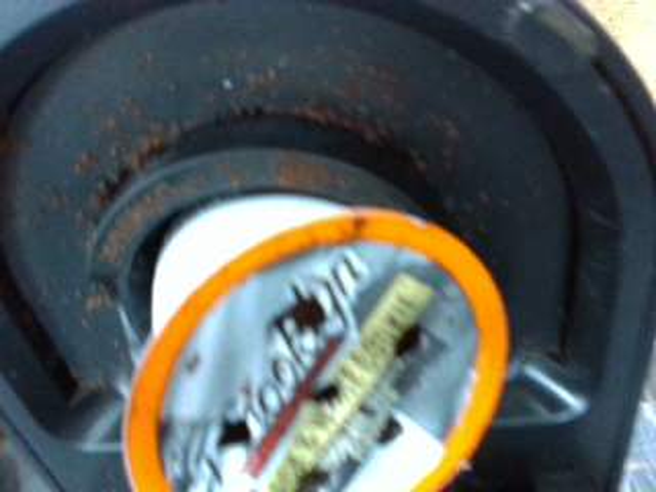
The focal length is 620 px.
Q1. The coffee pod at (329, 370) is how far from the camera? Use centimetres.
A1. 7.8 centimetres

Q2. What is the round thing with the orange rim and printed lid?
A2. It looks like a single-serve coffee pod.

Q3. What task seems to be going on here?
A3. handling a coffee pod

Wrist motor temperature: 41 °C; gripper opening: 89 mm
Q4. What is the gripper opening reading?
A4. The gripper opening reads 89 mm.

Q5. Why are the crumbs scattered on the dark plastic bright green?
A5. The crumbs on the dark plastic are brown, not green.

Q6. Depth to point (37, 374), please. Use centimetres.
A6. 11.7 centimetres

